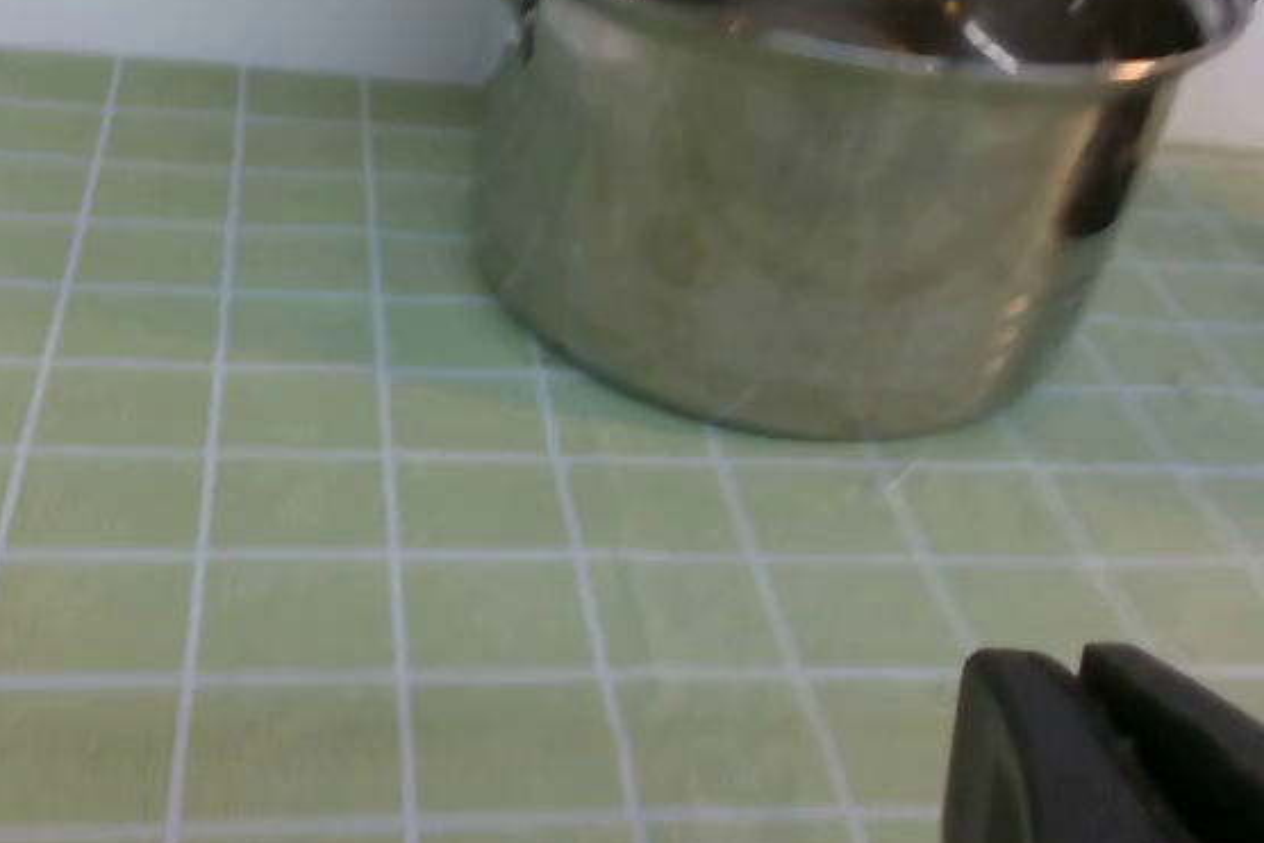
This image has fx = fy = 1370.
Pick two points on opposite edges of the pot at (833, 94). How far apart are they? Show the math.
True size ~ 20.1 cm
Opposite edges: (478, 138), (1156, 138)
Size in the image = 1156 - 478 = 678 px
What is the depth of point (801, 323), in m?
0.39
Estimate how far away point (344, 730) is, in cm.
31.0
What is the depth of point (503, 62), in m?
0.42
